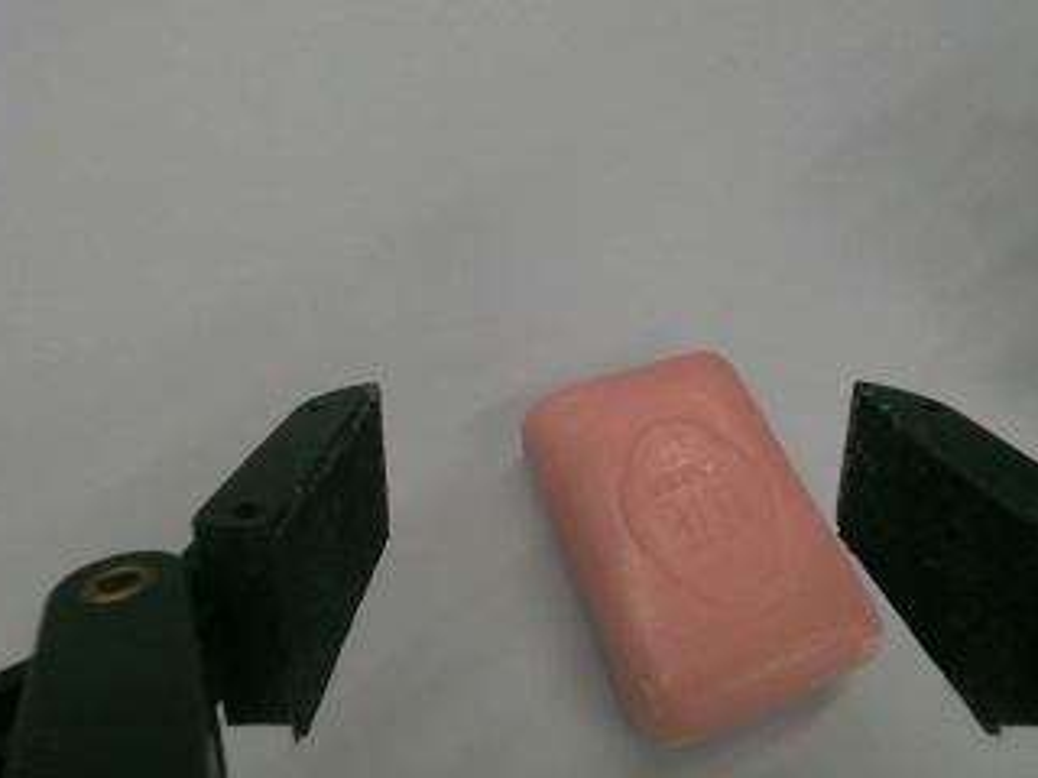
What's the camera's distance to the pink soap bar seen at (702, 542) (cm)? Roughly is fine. 14
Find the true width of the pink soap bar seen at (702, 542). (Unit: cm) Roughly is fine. 5
